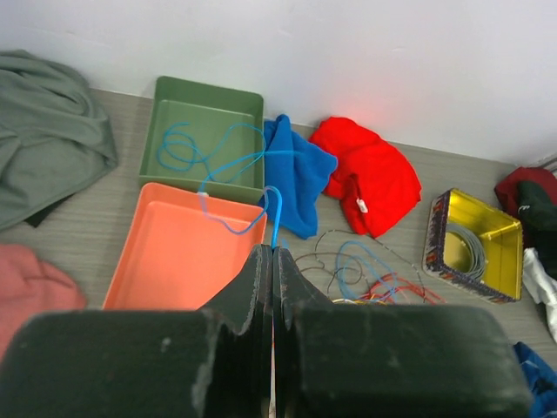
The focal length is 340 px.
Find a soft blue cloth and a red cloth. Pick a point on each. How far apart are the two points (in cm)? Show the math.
Soft blue cloth: at (300, 174), depth ≈ 56.4 cm
Red cloth: at (374, 182), depth ≈ 59.9 cm
Gap across the image ≈ 13.2 cm
Depth gap = 59.9 - 56.4 = 3.5 cm
Straight-line distance = √(gap across the image² + depth gap²) = √(13.2² + 3.5²) = 13.7 cm
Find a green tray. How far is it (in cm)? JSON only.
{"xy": [211, 108], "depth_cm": 62.7}
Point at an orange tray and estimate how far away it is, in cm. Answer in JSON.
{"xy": [180, 256], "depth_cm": 50.9}
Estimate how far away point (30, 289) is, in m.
0.402
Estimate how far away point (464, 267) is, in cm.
65.1
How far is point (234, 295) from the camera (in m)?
0.087
